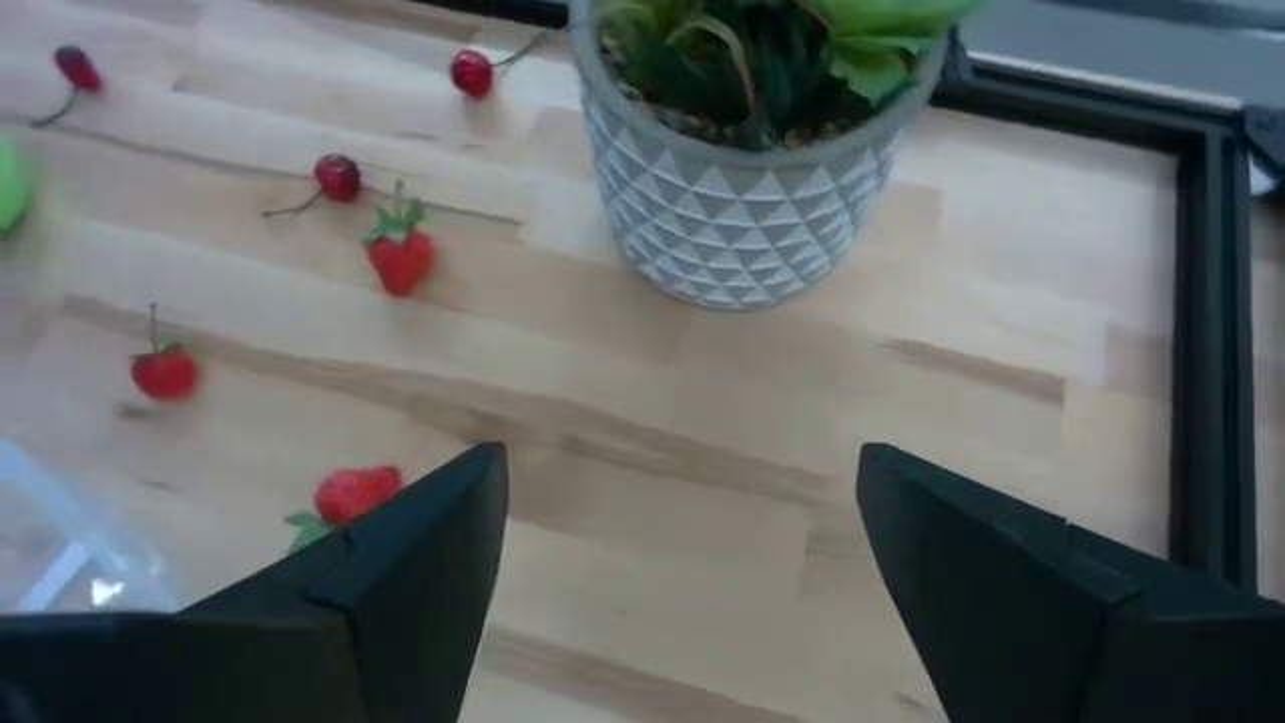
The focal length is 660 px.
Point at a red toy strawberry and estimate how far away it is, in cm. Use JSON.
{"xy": [398, 250], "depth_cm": 31.2}
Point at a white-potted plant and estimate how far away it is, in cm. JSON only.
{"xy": [751, 97], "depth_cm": 19.6}
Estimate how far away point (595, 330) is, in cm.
32.3
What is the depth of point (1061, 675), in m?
0.07
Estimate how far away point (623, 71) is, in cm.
21.7
